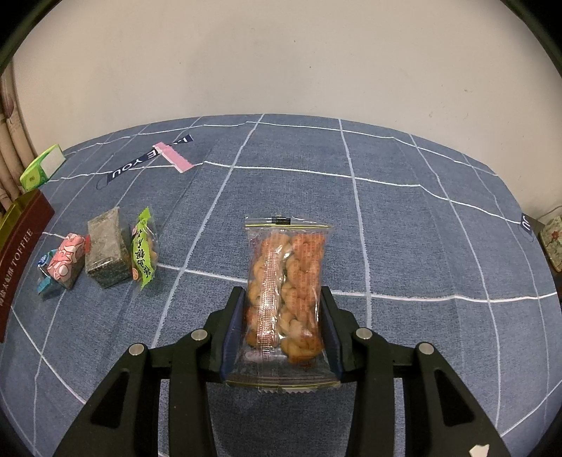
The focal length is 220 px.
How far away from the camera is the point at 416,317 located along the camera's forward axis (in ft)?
0.38

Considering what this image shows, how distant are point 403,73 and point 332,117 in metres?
0.15

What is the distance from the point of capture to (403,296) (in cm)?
12.5

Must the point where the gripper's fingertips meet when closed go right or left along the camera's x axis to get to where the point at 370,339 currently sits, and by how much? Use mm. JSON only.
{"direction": "right", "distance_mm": 33}

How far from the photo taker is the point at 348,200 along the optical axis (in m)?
0.18

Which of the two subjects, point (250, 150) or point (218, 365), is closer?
point (218, 365)

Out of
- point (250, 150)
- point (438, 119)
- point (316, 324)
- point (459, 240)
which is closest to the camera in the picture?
point (316, 324)

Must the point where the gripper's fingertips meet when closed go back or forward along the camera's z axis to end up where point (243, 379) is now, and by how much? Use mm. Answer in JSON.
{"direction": "back", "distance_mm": 43}

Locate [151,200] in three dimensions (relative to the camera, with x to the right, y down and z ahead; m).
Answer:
(-0.130, -0.039, 0.188)

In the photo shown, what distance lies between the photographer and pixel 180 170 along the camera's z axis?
8.62 inches

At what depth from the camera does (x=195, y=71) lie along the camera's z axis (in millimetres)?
271

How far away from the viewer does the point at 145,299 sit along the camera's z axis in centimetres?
12.4

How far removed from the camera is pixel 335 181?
20.0 cm

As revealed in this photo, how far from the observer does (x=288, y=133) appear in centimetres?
26.9

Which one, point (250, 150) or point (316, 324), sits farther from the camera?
point (250, 150)

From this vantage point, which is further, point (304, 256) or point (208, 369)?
point (304, 256)

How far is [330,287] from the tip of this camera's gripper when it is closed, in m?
0.03

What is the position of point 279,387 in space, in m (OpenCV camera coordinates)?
(0.000, 0.069, 0.084)

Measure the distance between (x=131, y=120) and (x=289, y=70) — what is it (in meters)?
0.36

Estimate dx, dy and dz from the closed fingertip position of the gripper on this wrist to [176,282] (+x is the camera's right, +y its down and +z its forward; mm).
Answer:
(-72, -7, 5)

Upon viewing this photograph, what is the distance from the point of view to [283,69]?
0.26 meters

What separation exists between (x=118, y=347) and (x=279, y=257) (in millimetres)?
124

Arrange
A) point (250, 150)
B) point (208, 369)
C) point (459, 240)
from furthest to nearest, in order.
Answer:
point (250, 150) → point (459, 240) → point (208, 369)

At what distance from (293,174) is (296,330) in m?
0.15

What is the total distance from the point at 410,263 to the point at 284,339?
0.11 m

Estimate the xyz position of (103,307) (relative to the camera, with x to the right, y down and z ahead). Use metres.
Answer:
(-0.133, 0.051, 0.116)

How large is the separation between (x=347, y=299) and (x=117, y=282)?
16.6 cm
